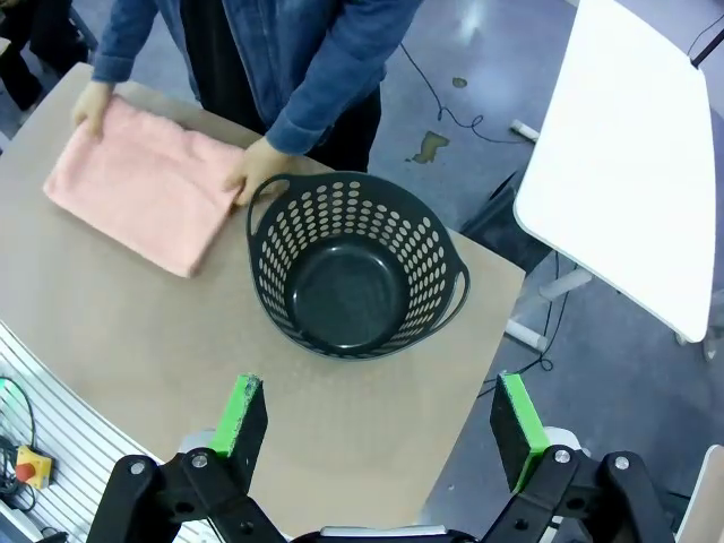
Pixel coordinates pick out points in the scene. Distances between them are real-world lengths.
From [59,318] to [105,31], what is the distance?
547 mm

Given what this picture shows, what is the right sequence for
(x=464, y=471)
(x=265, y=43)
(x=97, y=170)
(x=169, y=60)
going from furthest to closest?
(x=169, y=60)
(x=464, y=471)
(x=97, y=170)
(x=265, y=43)

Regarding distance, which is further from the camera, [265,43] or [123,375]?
[123,375]

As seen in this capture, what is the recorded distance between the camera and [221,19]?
1.718 ft

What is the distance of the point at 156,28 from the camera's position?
1.942 meters

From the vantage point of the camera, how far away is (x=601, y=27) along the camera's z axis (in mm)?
1025

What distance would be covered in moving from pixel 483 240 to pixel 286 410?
114.1 centimetres

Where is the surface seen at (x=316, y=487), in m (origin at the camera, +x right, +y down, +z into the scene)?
(-0.075, 0.330, 0.590)

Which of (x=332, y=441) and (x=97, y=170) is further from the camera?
(x=97, y=170)

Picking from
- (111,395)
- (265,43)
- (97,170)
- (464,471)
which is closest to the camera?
(265,43)

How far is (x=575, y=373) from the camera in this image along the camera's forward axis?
161.8 centimetres

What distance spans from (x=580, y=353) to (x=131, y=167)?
1809 mm

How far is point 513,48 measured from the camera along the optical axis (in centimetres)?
214.2

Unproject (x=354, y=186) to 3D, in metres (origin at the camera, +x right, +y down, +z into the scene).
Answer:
(-0.012, -0.128, 0.553)

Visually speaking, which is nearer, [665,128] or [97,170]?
[97,170]

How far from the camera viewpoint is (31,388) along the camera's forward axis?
0.694 meters

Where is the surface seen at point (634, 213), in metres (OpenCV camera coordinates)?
(0.639, -0.156, 0.811)

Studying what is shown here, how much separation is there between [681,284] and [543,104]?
5.372 feet

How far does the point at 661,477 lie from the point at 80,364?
2.373 metres

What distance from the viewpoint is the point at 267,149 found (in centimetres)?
62.1

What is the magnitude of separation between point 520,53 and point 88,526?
2919 millimetres

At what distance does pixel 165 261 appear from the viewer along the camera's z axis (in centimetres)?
64.9

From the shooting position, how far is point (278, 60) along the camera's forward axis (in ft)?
1.797
